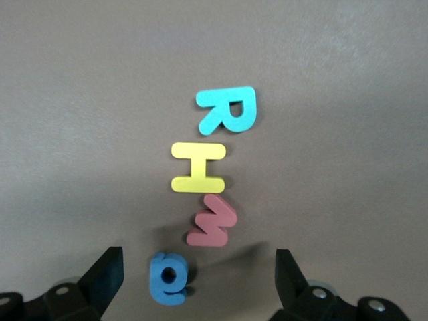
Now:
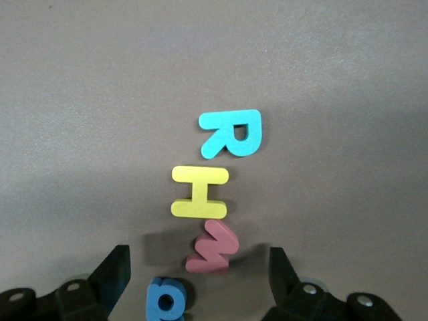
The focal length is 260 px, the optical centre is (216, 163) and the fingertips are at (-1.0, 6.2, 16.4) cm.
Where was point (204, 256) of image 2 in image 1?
[204, 230]
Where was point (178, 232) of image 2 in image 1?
[179, 208]
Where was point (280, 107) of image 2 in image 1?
[274, 84]
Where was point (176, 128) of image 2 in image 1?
[174, 107]
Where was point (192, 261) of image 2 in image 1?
[193, 234]
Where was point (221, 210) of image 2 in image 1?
[219, 184]
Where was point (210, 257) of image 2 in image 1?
[209, 230]
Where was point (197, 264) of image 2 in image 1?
[198, 237]
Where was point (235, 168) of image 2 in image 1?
[232, 144]
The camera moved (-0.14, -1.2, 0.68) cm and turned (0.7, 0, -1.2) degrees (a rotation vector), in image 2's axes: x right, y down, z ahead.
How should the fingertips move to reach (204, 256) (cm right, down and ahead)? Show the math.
In image 1: (204, 230)
Lens distortion: small
Corrected for the turn = (204, 230) rotated by (-0.7, 0, 1.2) degrees = (203, 233)
Shift in y = 233 - 256 = -23 px
Pixels from centre = 233 - 163 = 70 px
Depth = (focal length * move down - pixels from centre * move ahead) / shift = (260 * (-1.2) - 70 * 0.68) / (-23) = (-312 - 47.6) / (-23) = -359.6 / (-23) = 15.6 cm
Right of the camera = (x - centre x) * depth / focal length = (204 - 216) * 15.6 / 260 = -0.7 cm
Down from the camera = (y - centre y) * depth / focal length = (256 - 163) * 15.6 / 260 = 5.6 cm
From the fingertips = (right, down, depth) - fingertips = (-0.7, 5.6, 15.6) - (-1.0, 6.2, 16.4) = (0.3, -0.6, -0.8) cm
Between the fingers? yes
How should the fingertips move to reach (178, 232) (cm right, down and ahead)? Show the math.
In image 1: (179, 208)
Lens distortion: small
Corrected for the turn = (179, 208) rotated by (-0.7, 0, 1.2) degrees = (178, 210)
Shift in y = 210 - 232 = -22 px
Pixels from centre = 210 - 163 = 47 px
Depth = (focal length * move down - pixels from centre * move ahead) / shift = (260 * (-1.2) - 47 * 0.68) / (-22) = (-312 - 31.96) / (-22) = -343.96 / (-22) = 15.6 cm
Right of the camera = (x - centre x) * depth / focal length = (178 - 216) * 15.6 / 260 = -2.3 cm
Down from the camera = (y - centre y) * depth / focal length = (232 - 163) * 15.6 / 260 = 4.1 cm
From the fingertips = (right, down, depth) - fingertips = (-2.3, 4.1, 15.6) - (-1.0, 6.2, 16.4) = (-1.3, -2.1, -0.8) cm
Between the fingers? no
